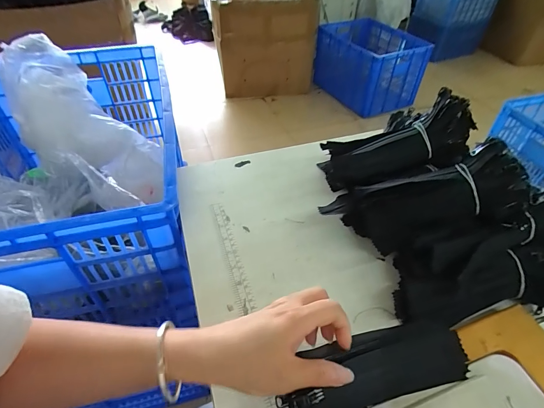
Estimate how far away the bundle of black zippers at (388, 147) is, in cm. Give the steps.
Edge pixels: (326, 179), (471, 112)
Real span: about 24.0 cm
Apparent span = sqrt((471 - 326)^2 + (179 - 112)^2) = 160 px
Focal length: about 330 px
Depth = focal length * real span / apparent span = 330 * 24.0 / 160 = 49.5 cm
